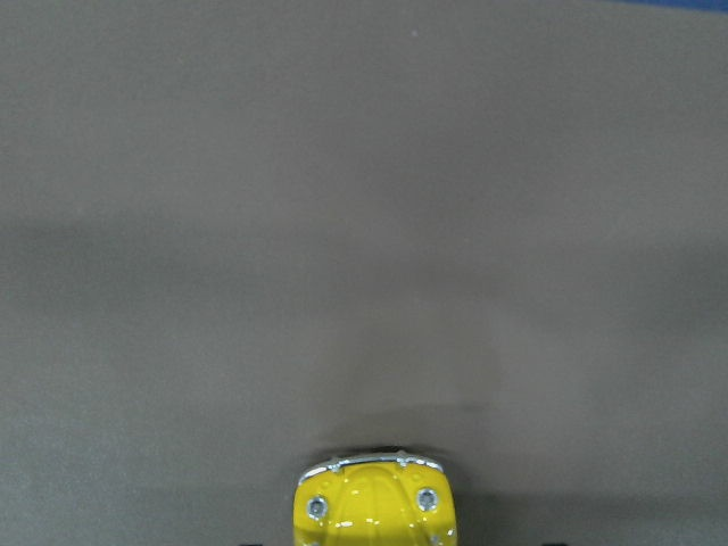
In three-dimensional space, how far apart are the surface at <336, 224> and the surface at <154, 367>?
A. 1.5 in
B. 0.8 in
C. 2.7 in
C

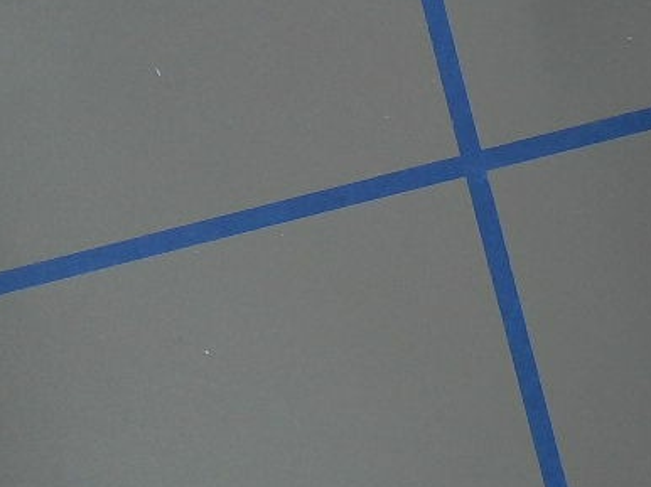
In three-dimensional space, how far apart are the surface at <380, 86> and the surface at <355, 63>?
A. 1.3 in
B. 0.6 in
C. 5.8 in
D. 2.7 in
B

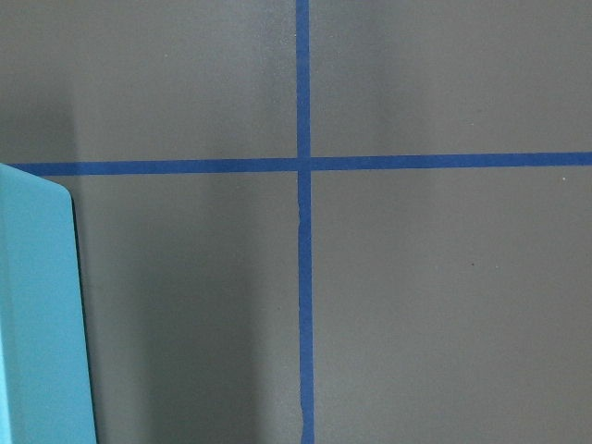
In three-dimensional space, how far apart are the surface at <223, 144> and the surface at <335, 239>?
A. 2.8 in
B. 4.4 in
B

